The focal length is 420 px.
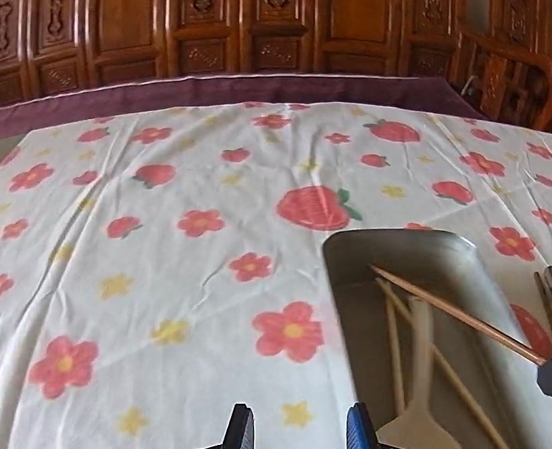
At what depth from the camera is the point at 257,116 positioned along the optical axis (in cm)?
61.0

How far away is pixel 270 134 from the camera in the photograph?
55.8cm

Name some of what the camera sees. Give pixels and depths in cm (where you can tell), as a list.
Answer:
- brown chopstick (458, 313)
- cream spoon (428, 448): 19.9 cm

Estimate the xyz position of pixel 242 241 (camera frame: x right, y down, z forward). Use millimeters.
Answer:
(-30, 15, 373)

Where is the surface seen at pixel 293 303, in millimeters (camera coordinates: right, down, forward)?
(13, 60, 312)

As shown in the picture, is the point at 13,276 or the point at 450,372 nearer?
the point at 450,372

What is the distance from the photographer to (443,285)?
0.319 m

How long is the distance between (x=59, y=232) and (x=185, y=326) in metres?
0.198

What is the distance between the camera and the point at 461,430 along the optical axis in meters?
0.223

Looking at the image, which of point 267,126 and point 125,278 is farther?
point 267,126

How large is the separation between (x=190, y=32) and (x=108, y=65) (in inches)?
10.87

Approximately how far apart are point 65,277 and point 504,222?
0.449 m

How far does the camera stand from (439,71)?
1.222 m

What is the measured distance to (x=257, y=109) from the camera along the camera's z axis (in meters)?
0.634

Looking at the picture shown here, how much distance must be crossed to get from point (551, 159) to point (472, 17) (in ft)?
2.892

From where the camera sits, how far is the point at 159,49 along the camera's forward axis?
1181mm

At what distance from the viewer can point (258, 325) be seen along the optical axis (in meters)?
0.294

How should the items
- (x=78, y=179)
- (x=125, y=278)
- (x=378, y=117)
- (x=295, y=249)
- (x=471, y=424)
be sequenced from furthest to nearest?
(x=378, y=117) → (x=78, y=179) → (x=295, y=249) → (x=125, y=278) → (x=471, y=424)
